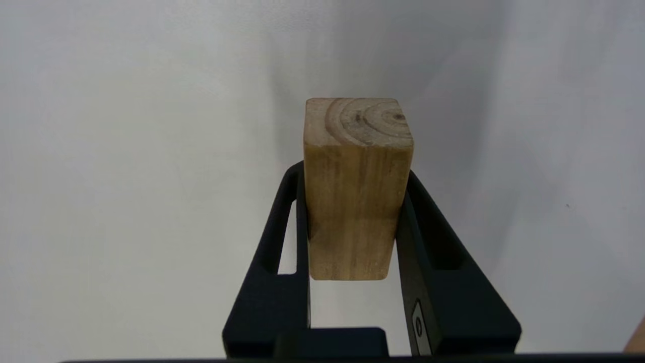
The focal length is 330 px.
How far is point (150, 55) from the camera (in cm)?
13.0
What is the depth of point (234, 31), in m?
0.124
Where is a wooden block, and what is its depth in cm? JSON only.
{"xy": [359, 144], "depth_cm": 8.6}
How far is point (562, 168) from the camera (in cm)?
14.5
